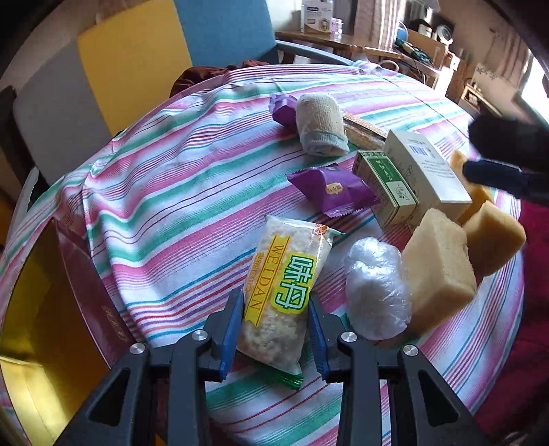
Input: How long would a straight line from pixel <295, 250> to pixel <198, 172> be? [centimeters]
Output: 14.0 cm.
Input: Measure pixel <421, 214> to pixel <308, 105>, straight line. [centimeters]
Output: 15.0 cm.
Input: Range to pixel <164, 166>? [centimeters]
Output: 20.4 cm.
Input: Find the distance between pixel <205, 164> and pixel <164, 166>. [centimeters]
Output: 5.0 cm.
